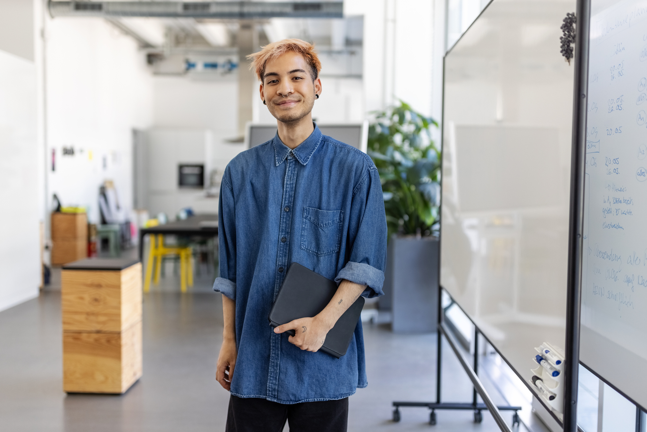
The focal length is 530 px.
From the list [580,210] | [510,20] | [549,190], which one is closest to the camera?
[580,210]

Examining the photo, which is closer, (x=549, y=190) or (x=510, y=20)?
(x=549, y=190)

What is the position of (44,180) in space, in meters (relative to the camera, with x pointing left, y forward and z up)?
(3.61, 6.80, 0.46)

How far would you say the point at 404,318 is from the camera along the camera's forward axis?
4.40 m

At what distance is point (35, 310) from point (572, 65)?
505 centimetres

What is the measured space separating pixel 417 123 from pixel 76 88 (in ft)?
18.2

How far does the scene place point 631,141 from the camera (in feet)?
3.45

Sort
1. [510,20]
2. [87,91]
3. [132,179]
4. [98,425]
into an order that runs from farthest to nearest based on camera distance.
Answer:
[132,179], [87,91], [98,425], [510,20]

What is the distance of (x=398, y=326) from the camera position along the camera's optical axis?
4.39 metres

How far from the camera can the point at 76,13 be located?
263 inches

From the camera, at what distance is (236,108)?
11.1 m

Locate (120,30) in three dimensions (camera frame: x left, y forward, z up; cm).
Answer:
(359, 927, 327)

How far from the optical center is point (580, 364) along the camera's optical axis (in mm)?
1270

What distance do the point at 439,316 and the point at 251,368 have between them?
1613 millimetres

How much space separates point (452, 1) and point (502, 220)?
13.1 feet

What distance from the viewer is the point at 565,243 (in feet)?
3.88

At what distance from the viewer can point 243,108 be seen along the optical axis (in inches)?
349

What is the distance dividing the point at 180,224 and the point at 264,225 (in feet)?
15.8

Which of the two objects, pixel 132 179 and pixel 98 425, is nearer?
pixel 98 425

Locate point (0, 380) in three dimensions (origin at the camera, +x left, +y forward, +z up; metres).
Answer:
(1.96, 3.20, -1.00)

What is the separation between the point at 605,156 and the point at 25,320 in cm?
476

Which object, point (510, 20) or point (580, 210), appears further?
point (510, 20)

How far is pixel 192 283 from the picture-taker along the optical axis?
244 inches
